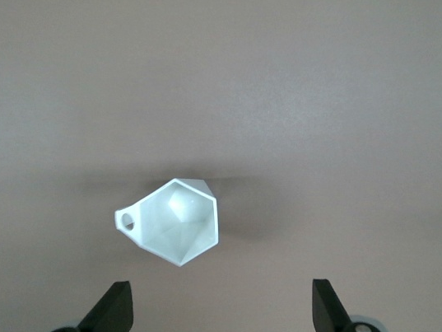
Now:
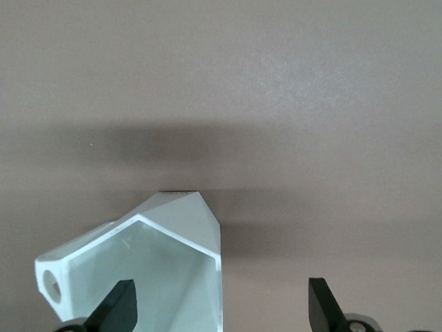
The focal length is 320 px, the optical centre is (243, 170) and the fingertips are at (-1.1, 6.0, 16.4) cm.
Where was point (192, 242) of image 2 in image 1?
[207, 195]
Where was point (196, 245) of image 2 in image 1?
[209, 197]
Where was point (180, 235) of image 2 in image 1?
[200, 191]
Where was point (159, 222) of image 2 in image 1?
[187, 183]
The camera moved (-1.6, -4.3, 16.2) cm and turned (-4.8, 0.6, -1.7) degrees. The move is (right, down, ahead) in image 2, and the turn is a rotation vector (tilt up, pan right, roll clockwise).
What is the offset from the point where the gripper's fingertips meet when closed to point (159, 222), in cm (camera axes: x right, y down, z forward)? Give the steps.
In image 1: (187, 183)
Lens distortion: small
Corrected for the turn = (187, 183) rotated by (4.8, -0.6, 1.7) degrees = (184, 154)
Disparity in y = 154 − 222 = -68 px
Pixels from centre = 154 − 170 = -16 px
Depth = (focal length × move down − pixels from centre × move ahead) / disparity = (320 × (-4.3) − (-16) × 16.2) / (-68) = (-1376 − (-259.2)) / (-68) = -1116.8 / (-68) = 16.4 cm
Right of the camera = (x − centre x) × depth / focal length = (159 − 243) × 16.4 / 320 = -4.3 cm
Down from the camera = (y − centre y) × depth / focal length = (222 − 170) × 16.4 / 320 = 2.7 cm
From the fingertips = (right, down, depth) − fingertips = (-4.3, 2.7, 16.4) − (-1.1, 6.0, 16.4) = (-3.2, -3.3, 0.0) cm
Between the fingers? no
